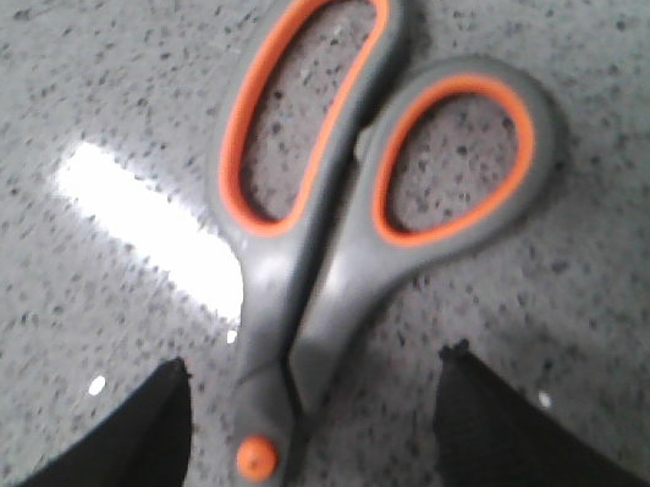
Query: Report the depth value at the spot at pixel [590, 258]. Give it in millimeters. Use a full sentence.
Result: The spot at pixel [590, 258] appears at a camera distance of 143 millimeters.
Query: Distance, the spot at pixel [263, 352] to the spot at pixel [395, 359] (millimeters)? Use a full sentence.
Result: As the crow flies, the spot at pixel [263, 352] to the spot at pixel [395, 359] is 33 millimeters.
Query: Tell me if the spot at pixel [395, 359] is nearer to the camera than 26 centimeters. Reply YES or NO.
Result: YES
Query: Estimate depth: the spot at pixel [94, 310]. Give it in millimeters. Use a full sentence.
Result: The distance between the lens and the spot at pixel [94, 310] is 160 millimeters.
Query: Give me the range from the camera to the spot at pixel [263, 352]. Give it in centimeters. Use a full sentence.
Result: The spot at pixel [263, 352] appears at a camera distance of 14.6 centimeters.
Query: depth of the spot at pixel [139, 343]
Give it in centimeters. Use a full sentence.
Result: The spot at pixel [139, 343] appears at a camera distance of 15.9 centimeters.
